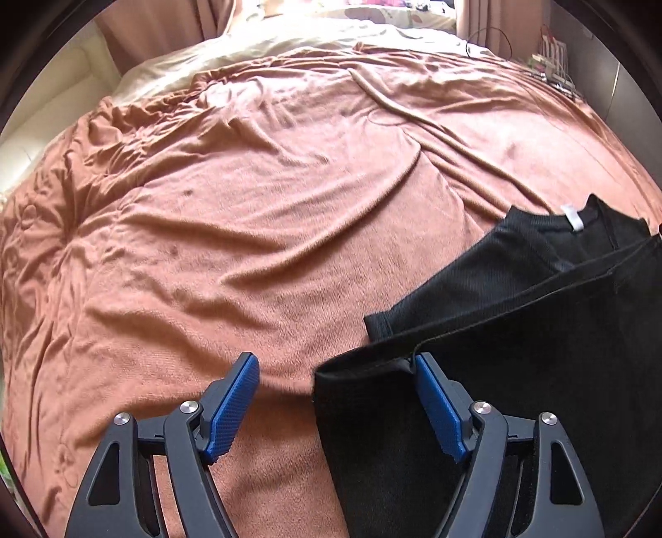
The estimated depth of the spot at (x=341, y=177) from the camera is 19.9 centimetres.
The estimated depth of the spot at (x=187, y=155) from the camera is 26.6 centimetres.
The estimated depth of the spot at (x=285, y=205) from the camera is 18.7 centimetres.
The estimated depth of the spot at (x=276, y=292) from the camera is 14.9 centimetres.
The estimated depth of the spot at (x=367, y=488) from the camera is 8.8 centimetres.
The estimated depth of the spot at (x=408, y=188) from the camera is 18.5 centimetres.
